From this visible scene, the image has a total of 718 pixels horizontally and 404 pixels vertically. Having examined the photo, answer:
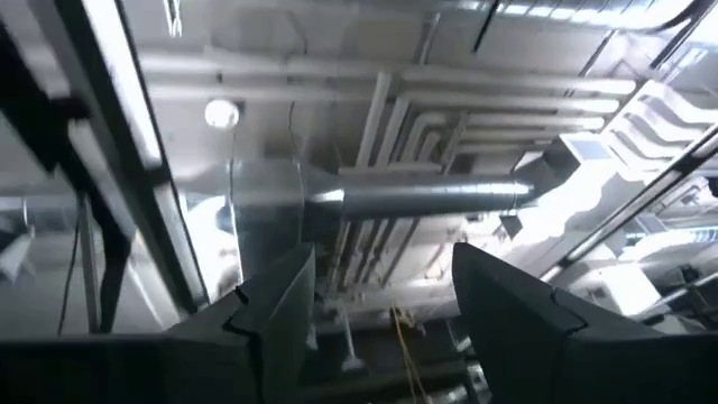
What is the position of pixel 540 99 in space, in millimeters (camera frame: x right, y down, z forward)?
(1220, -674, 2413)

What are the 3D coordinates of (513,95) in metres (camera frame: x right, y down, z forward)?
(1.015, -0.679, 2.358)

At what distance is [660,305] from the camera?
442.6cm

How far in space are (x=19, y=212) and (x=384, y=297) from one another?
337.4cm

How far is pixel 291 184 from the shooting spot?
2.381 m

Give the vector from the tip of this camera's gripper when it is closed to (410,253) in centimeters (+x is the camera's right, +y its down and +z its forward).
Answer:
(51.6, 50.6, 353.2)

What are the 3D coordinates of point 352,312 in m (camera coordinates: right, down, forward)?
(-0.053, 1.374, 4.470)

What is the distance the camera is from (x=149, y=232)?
1.598m

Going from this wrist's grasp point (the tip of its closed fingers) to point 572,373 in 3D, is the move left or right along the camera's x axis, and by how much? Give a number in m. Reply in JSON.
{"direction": "right", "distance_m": 0.023}

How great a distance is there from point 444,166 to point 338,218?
3.000 ft

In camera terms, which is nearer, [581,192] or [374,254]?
[581,192]

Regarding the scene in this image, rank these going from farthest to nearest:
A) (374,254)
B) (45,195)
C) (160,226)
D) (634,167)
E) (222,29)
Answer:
1. (374,254)
2. (634,167)
3. (45,195)
4. (222,29)
5. (160,226)

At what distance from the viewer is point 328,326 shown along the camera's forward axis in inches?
179.90

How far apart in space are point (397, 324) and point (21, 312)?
3944 mm

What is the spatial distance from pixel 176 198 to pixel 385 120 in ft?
4.314

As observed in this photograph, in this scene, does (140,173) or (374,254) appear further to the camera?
(374,254)

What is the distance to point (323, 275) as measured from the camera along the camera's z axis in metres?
3.660

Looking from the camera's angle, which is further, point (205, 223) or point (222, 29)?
point (205, 223)

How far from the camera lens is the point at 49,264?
7.740 ft

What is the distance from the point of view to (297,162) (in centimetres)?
250.8

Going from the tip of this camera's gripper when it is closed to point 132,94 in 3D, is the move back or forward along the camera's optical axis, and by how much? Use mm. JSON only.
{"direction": "forward", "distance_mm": 965}

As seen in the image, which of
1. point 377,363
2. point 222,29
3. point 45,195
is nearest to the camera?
point 222,29

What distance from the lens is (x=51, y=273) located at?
7.970 feet

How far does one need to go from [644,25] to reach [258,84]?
7.220ft

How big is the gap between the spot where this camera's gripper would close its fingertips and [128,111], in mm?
1240

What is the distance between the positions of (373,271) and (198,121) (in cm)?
232.1

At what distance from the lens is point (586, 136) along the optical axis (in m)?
2.751
